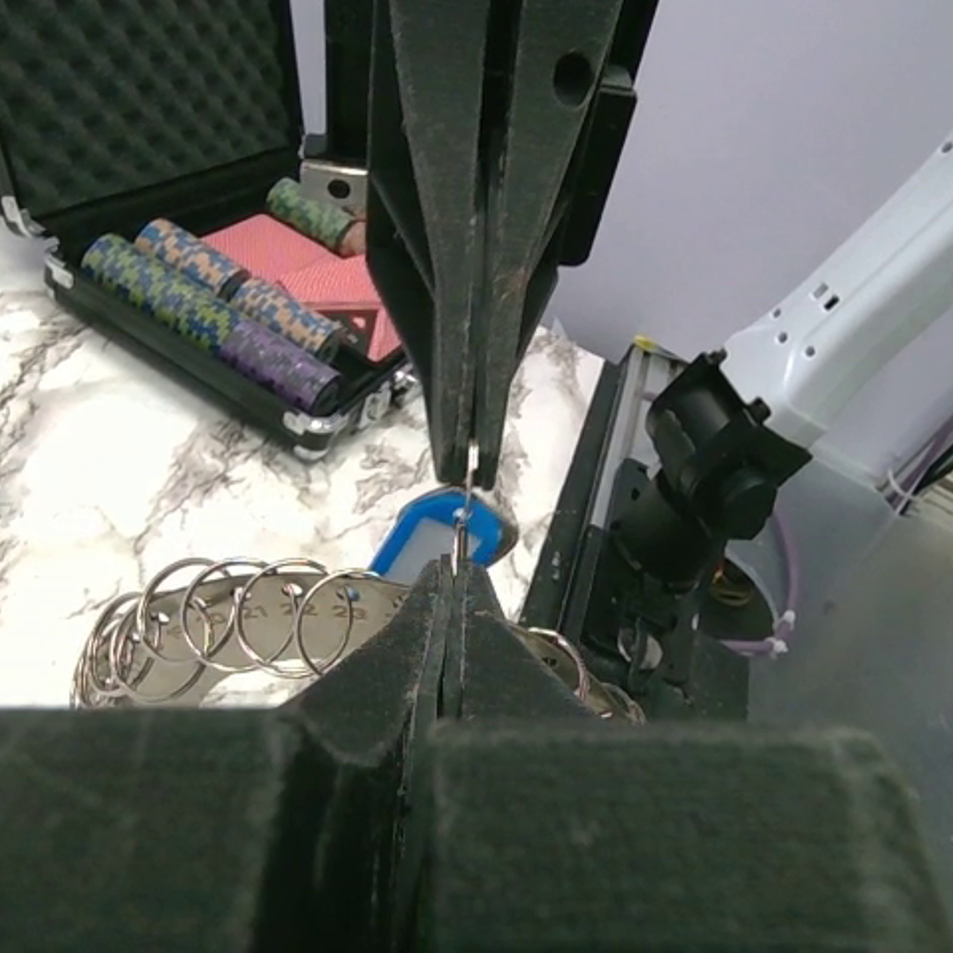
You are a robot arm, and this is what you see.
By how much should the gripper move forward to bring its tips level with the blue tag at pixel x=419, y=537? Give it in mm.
17 millimeters.
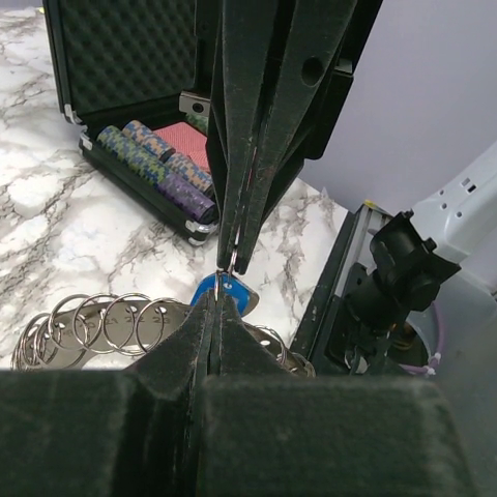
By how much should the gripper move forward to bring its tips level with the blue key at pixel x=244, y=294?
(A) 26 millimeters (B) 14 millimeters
(B) 14 millimeters
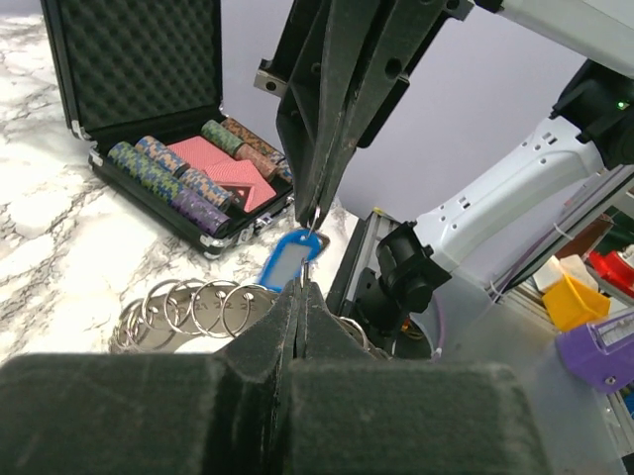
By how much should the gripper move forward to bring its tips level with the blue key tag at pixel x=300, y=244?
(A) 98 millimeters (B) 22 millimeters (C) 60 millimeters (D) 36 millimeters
(D) 36 millimeters
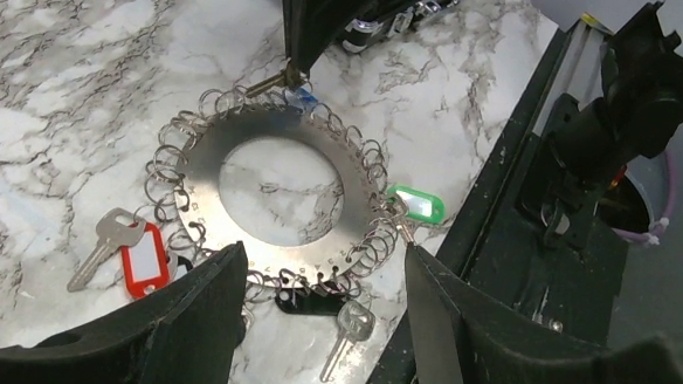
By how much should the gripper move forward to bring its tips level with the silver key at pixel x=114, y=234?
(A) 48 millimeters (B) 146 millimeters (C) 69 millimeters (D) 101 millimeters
(C) 69 millimeters
